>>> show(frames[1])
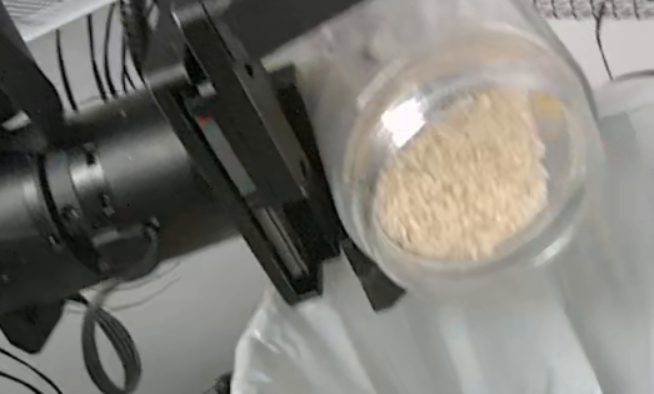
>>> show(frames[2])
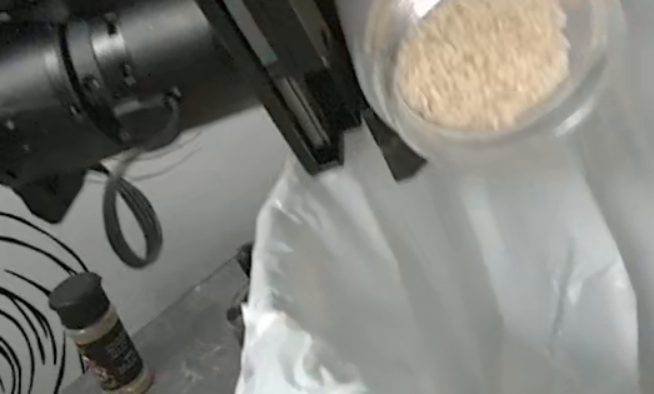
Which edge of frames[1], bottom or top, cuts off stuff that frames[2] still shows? bottom
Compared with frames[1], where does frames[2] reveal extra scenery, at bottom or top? bottom
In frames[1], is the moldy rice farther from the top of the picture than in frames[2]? yes
